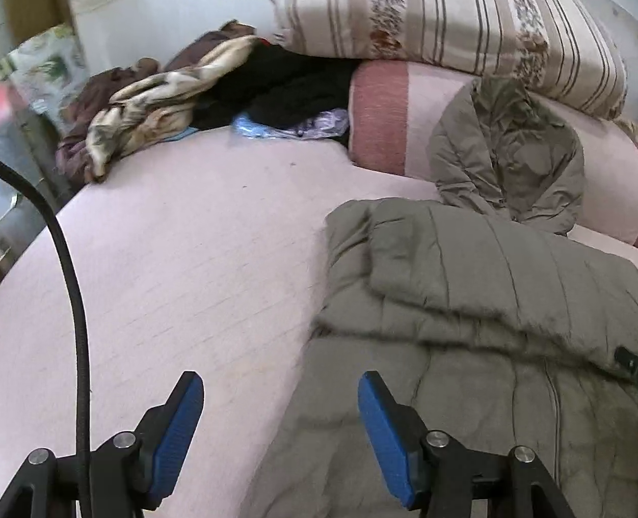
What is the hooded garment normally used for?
It is worn to keep a person warm in cold weather.
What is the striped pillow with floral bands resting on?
It is resting on top of a pink pillow or bolster.
what's the real distance pixel 306,210 to the pink bed sheet seen at 182,271
Reply in plain English.
Straight-line distance, pixel 306,210 to the pink bed sheet seen at 182,271: 19.0 centimeters.
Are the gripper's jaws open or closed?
Open
